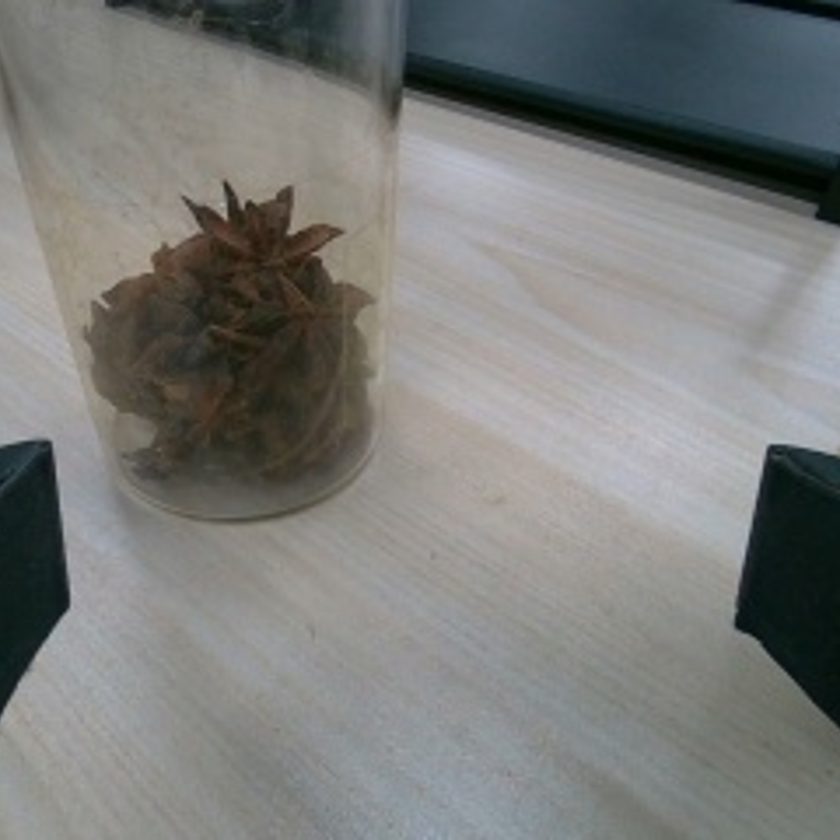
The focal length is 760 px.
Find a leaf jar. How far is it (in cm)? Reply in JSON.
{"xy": [201, 113], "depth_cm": 10.6}
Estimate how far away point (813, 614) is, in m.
0.08
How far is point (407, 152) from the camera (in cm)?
28.5
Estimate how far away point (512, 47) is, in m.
0.35
